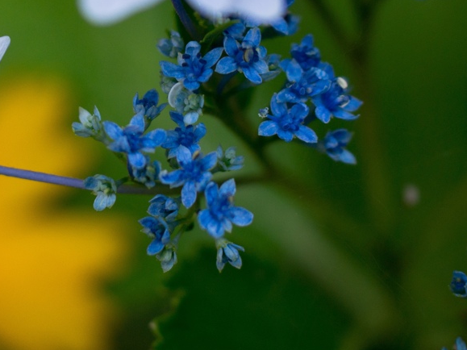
Question: What's the actual width across the blue flower cluster at x=187, y=132? Answer in a sentence.
Answer: In reality, the blue flower cluster at x=187, y=132 is 3.9 centimeters wide.

Question: The thin purple stem at x=39, y=175 — depth? Answer in a sentence.
Answer: The distance between the lens and the thin purple stem at x=39, y=175 is 17.7 centimeters.

